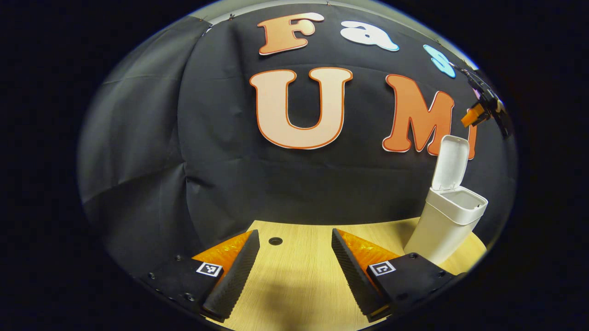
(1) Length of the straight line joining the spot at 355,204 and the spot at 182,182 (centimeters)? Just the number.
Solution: 68
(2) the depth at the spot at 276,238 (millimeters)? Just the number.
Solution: 574
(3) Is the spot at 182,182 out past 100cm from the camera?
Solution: No
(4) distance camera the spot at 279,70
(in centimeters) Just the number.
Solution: 40
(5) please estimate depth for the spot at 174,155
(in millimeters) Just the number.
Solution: 379
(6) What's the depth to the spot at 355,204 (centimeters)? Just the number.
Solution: 56
